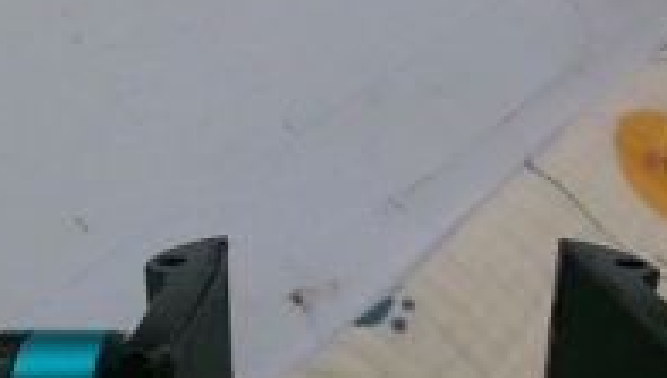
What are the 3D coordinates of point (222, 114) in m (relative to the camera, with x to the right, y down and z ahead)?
(-0.032, -0.021, 0.218)

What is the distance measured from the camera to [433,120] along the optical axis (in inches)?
9.00

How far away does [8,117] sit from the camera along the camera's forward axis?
8.08 inches

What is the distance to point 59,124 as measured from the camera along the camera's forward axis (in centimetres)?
20.6

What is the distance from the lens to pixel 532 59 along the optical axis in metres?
0.255

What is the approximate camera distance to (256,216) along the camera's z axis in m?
0.195

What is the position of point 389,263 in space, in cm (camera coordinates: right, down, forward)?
(1.4, 2.0, 19.1)

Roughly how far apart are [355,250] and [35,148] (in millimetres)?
90

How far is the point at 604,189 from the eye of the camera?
20.6 cm

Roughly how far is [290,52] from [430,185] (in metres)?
0.065

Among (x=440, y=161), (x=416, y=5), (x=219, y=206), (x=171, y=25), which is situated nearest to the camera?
(x=219, y=206)

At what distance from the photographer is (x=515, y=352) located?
0.167 metres

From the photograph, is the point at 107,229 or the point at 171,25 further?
the point at 171,25

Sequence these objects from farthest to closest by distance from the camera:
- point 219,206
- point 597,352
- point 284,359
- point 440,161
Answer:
1. point 440,161
2. point 219,206
3. point 284,359
4. point 597,352

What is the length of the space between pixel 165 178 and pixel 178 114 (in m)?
0.025

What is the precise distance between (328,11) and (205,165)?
0.264 feet

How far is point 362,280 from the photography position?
0.187m

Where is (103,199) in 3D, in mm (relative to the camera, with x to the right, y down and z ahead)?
(-60, 3, 192)

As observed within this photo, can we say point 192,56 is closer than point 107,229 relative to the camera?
No

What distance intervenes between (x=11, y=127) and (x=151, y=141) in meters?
0.038

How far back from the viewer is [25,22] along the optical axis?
0.758ft

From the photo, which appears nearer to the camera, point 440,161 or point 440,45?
point 440,161

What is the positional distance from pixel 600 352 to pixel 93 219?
136 mm
